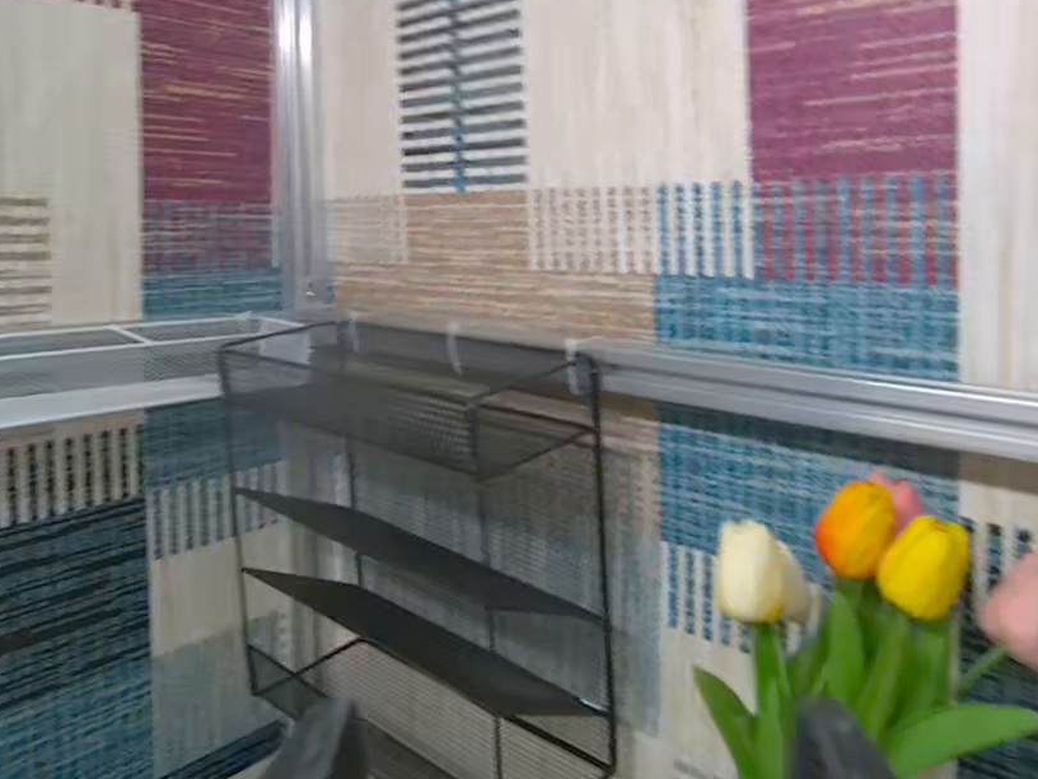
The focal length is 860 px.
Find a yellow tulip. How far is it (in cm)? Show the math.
Pixel: (926, 563)
Edges: (903, 610), (947, 522)
Apparent span = sqrt((947 - 903)**2 + (610 - 522)**2) = 98 px
Actual span ~ 4.3 cm
Depth = focal length * actual span / apparent span = 860 * 4.3 / 98 = 37.7 cm
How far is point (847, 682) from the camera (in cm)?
42.8
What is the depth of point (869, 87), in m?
0.52
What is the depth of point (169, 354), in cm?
74.3
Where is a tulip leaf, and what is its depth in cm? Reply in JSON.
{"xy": [952, 733], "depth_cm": 40.1}
